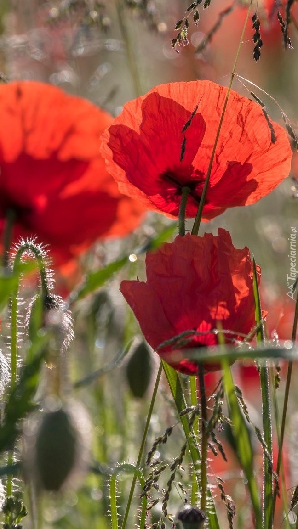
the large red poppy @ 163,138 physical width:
7.3 centimetres
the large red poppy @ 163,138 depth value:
42.1 centimetres
